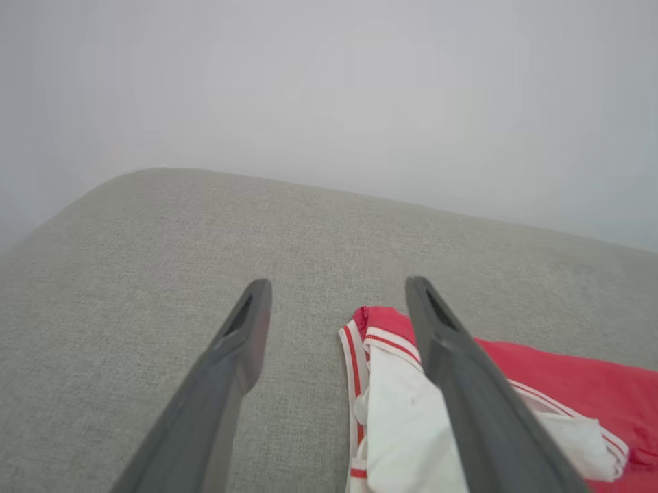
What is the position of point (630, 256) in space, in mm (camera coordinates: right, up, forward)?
(389, -13, 410)

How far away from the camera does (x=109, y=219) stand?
0.35 m

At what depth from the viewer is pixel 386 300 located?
0.28 meters

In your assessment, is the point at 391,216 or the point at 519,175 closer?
the point at 391,216

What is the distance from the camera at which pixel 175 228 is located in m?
0.34

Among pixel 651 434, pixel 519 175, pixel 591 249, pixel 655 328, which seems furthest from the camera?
pixel 519 175

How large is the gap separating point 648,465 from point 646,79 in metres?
0.56

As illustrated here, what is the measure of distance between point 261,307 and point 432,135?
53.3 centimetres

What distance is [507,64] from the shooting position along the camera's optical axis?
475 mm

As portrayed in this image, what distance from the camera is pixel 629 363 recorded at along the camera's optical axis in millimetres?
252

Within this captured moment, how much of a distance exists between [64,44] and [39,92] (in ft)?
0.34

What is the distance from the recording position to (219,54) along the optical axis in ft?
1.63

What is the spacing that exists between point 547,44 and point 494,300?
1.355 ft

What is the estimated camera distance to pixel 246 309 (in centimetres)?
9.1

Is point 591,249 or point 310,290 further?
point 591,249

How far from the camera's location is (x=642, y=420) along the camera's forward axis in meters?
0.20

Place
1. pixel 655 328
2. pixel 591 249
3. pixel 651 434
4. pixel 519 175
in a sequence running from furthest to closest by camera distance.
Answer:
pixel 519 175 → pixel 591 249 → pixel 655 328 → pixel 651 434

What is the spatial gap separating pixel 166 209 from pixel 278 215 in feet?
0.40

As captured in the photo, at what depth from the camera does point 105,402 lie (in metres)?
0.20

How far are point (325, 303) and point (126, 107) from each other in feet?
1.70

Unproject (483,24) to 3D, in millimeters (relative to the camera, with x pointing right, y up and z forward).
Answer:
(217, 312, 447)

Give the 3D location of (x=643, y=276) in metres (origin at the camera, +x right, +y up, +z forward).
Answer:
(0.364, -0.036, 0.366)

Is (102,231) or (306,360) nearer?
(306,360)
